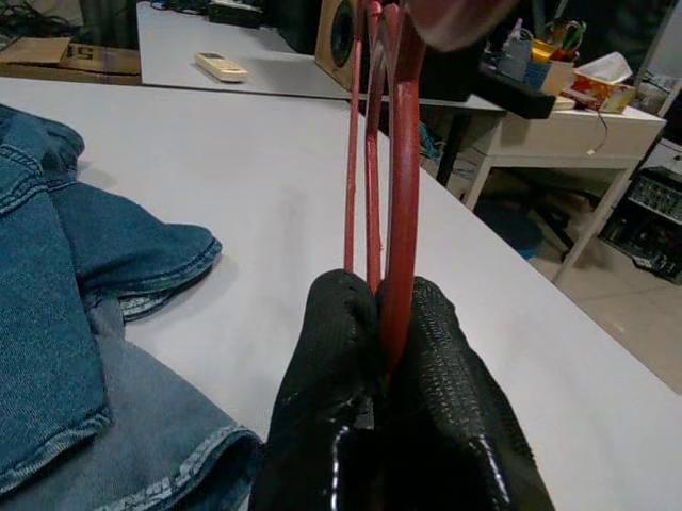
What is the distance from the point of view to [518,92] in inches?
33.85

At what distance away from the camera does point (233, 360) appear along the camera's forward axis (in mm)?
252

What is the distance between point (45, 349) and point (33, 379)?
1.5 centimetres

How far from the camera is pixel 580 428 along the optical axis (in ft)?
0.844

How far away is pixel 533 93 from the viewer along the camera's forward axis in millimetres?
852

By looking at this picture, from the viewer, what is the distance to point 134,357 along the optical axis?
0.737ft

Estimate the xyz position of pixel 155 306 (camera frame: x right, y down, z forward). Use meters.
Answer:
(-0.117, 0.034, 0.272)

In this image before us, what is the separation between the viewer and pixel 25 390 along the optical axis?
173 millimetres

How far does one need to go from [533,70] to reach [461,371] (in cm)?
101.8

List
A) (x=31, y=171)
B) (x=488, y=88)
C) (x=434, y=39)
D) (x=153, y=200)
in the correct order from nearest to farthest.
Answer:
(x=434, y=39)
(x=31, y=171)
(x=153, y=200)
(x=488, y=88)

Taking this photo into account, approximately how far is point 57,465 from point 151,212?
8.71 inches

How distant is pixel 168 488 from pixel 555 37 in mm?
1059

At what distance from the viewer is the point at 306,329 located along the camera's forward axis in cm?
7.0

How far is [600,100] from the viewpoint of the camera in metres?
0.976

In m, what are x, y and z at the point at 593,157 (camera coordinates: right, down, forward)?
(0.596, -0.225, 1.012)

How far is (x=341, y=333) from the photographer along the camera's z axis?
0.214 feet

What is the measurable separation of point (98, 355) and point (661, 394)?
0.354 m

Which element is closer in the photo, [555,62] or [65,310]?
[65,310]

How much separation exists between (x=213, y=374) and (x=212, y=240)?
0.104m

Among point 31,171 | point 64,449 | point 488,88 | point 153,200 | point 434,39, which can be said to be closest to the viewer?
point 434,39

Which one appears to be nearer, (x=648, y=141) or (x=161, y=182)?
(x=161, y=182)

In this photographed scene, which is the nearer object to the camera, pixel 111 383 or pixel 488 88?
pixel 111 383

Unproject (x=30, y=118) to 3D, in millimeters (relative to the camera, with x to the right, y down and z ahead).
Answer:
(-215, -93, 299)
